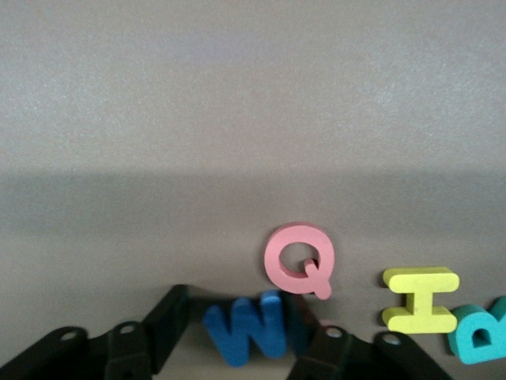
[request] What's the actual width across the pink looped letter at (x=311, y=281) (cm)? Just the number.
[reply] 3
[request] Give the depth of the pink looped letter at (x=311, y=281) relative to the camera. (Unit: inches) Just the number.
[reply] 6
